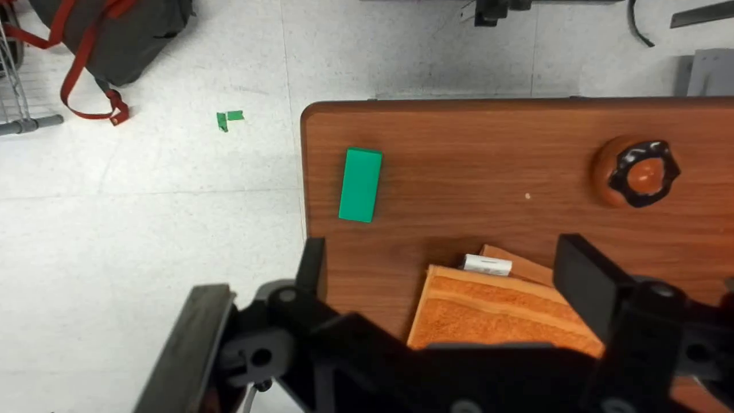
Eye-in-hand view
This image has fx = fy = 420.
A grasp on the block at pixel (363, 164) requires a jaw opening of about 0.028 metres.
The longest visible dimension of the block at pixel (363, 164) is 0.060 metres.
The block at pixel (363, 164) is at a depth of 0.337 metres.
